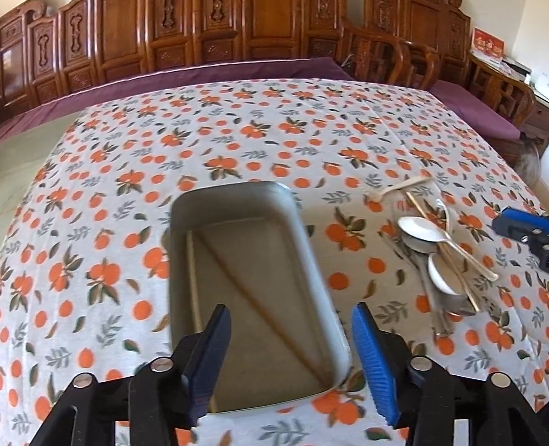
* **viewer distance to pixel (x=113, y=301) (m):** 0.250
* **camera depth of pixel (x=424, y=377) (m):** 0.060
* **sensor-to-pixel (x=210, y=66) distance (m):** 1.067
